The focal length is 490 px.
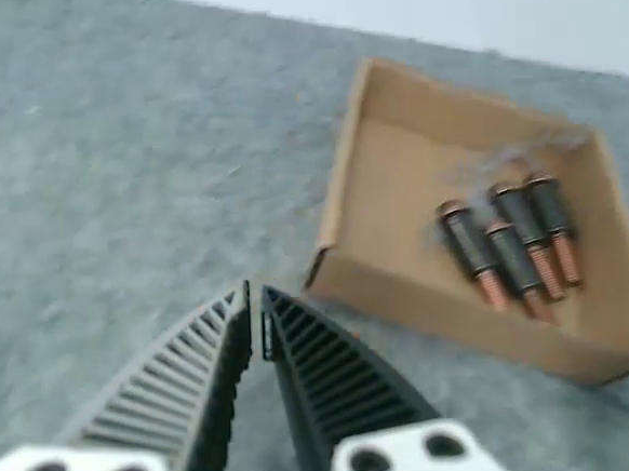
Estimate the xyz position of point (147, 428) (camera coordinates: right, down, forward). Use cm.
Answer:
(-2.8, 3.2, 8.2)

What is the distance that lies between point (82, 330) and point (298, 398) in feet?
0.475

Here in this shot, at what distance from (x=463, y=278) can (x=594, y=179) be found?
0.341ft

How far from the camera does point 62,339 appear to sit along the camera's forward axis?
7.91 inches

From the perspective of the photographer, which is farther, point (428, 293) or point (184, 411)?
point (428, 293)

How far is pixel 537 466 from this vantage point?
21.1 centimetres

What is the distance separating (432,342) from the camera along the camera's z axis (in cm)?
23.9

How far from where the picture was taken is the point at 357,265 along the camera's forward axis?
219 millimetres

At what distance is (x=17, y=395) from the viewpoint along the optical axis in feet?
0.611

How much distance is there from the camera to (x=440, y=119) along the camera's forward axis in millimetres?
327

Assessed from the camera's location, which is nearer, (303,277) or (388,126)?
(303,277)

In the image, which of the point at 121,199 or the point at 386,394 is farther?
the point at 121,199

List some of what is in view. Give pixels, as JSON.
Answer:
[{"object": "box", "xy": [351, 175]}]

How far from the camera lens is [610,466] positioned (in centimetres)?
21.8

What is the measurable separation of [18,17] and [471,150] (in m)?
0.308

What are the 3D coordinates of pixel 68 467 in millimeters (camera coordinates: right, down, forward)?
(-36, 34, 71)

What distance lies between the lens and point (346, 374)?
0.098 m

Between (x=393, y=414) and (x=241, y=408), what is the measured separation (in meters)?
0.129
